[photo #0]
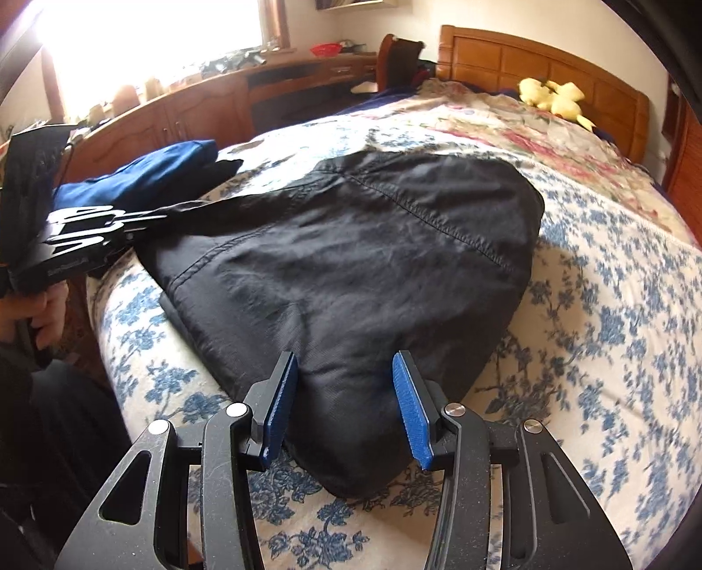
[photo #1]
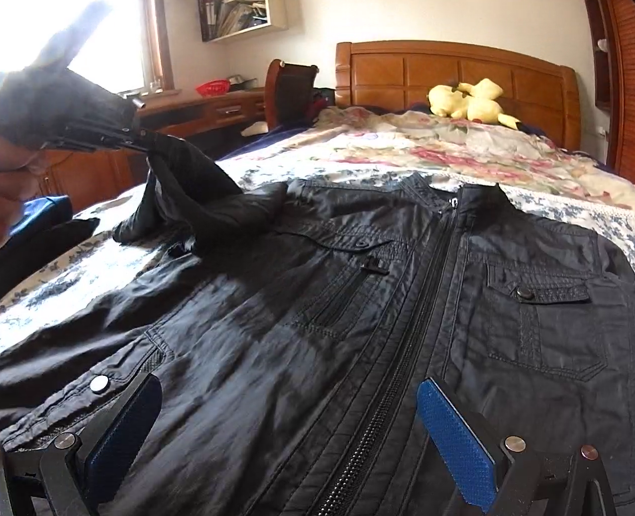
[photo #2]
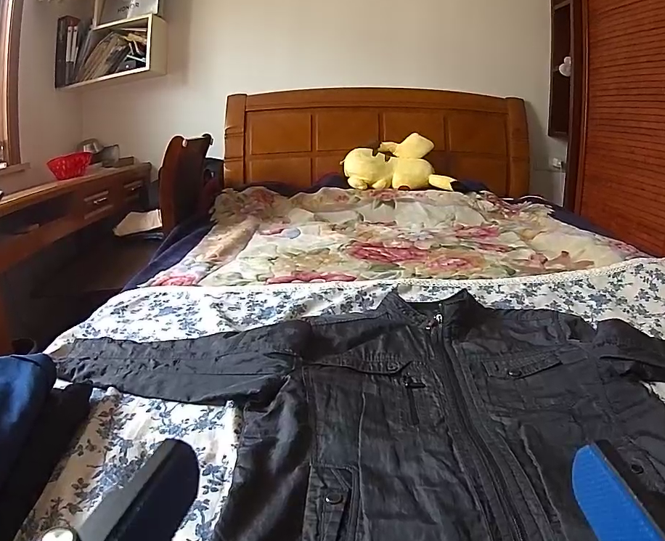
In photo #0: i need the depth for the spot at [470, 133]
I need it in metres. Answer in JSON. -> {"estimate_m": 0.623}
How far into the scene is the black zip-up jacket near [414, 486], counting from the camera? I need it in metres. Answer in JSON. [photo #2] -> {"estimate_m": 0.365}
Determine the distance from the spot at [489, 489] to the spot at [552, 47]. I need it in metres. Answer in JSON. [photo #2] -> {"estimate_m": 2.307}
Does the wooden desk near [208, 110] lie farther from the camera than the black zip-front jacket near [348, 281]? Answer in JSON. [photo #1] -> {"estimate": true}
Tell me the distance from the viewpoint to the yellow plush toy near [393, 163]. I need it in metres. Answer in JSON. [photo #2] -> {"estimate_m": 1.869}
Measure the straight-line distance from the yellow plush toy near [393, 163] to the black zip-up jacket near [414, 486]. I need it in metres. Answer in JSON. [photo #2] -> {"estimate_m": 1.651}
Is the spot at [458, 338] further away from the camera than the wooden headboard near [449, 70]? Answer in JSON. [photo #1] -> {"estimate": false}
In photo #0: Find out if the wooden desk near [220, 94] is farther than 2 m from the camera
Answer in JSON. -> {"estimate": false}
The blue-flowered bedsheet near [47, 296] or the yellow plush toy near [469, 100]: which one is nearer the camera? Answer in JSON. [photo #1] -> {"estimate": "blue-flowered bedsheet"}
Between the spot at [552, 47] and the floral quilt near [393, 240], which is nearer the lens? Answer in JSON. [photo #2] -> {"estimate": "floral quilt near [393, 240]"}
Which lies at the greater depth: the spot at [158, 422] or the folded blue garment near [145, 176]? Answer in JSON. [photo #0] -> {"estimate": "folded blue garment near [145, 176]"}
